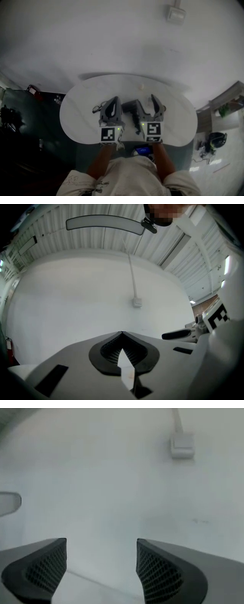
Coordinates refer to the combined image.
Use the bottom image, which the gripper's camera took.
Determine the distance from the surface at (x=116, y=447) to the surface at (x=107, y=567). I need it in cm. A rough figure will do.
52
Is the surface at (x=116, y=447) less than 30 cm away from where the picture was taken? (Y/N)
N
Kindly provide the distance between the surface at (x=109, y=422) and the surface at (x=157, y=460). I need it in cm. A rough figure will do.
33
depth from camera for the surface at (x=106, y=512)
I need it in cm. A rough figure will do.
49
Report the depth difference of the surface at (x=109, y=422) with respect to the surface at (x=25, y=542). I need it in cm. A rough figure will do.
-18
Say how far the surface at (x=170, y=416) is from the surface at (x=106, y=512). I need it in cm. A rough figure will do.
51
